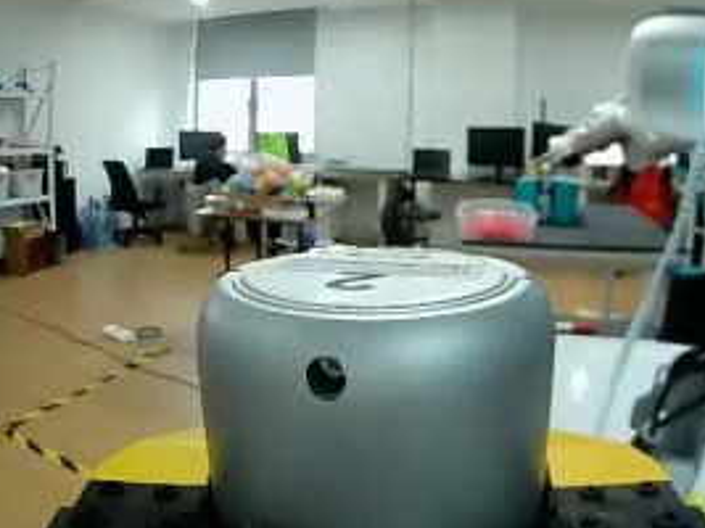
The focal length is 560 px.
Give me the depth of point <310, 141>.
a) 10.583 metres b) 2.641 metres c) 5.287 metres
c)
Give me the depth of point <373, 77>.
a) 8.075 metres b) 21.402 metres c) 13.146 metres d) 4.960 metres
d)
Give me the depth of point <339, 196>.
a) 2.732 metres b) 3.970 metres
a)
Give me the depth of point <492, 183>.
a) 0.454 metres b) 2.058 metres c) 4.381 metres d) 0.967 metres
c)
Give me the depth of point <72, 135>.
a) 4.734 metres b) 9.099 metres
a)
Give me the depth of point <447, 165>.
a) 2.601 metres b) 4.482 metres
b)
